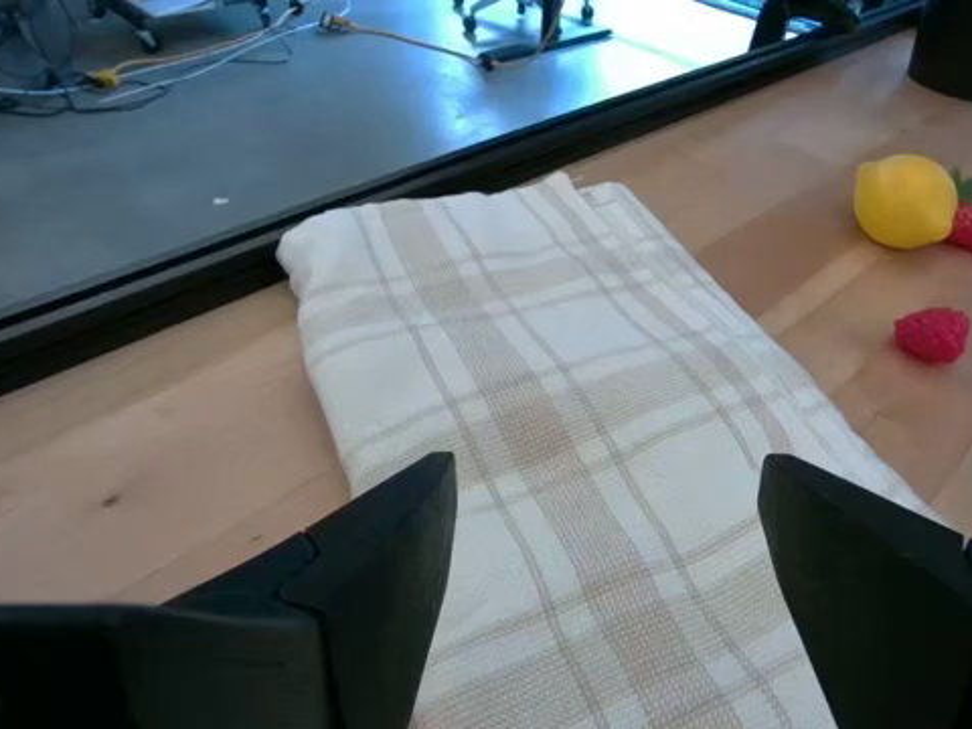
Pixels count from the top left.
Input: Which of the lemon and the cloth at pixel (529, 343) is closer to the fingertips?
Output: cloth
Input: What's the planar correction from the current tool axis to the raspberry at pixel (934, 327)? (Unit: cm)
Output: 15.4 to the right, 2.1 down
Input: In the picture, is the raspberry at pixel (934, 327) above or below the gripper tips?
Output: above
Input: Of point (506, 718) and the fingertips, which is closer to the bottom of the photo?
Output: point (506, 718)
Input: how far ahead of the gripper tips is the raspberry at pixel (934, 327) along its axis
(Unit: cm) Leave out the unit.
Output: 16.7
